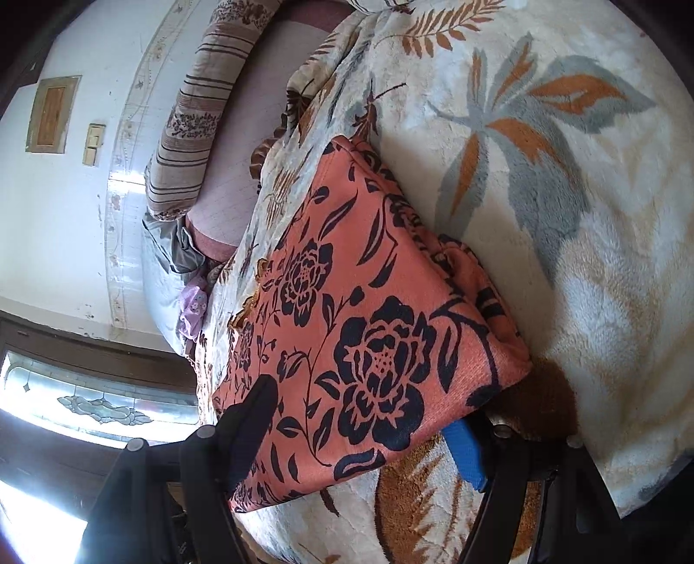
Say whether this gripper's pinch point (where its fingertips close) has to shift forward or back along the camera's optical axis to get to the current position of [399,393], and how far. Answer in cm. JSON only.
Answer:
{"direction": "back", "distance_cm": 2.4}

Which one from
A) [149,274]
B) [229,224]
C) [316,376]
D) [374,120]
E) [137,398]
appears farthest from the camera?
[137,398]

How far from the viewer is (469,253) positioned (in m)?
0.11

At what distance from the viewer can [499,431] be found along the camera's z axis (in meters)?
0.07

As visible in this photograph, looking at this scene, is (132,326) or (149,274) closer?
(149,274)

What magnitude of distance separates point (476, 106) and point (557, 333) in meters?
0.13

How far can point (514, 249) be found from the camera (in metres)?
0.10

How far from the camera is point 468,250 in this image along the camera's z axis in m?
0.11

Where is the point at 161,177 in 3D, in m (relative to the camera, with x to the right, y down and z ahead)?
(-0.444, -0.297, 0.451)

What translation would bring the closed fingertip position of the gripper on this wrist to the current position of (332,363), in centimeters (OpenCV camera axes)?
(-1.3, -0.3, 2.3)

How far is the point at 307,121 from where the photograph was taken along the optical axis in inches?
16.43

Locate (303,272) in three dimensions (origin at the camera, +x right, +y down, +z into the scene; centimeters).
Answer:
(-4.1, -2.7, 22.2)

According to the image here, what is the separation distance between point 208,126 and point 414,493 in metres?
0.71

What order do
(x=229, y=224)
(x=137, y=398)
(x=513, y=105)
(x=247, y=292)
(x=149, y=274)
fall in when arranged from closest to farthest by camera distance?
(x=513, y=105) → (x=247, y=292) → (x=229, y=224) → (x=149, y=274) → (x=137, y=398)

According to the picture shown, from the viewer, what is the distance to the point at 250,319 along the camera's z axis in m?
0.35

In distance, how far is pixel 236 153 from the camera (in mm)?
527

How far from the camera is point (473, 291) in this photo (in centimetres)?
9.8

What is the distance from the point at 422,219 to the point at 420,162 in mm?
45

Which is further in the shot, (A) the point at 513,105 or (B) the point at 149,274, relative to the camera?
(B) the point at 149,274

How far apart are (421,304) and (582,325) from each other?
6.5cm

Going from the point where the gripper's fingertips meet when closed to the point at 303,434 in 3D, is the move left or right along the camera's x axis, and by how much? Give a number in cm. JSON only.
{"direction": "left", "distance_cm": 3.4}

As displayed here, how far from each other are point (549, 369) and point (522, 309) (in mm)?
26

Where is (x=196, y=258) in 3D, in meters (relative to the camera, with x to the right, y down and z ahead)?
(-0.494, -0.147, 0.736)

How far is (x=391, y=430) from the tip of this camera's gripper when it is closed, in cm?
3.4

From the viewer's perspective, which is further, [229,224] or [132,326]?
[132,326]

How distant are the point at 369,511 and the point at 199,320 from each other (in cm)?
81.7

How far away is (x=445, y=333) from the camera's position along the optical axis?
0.09m
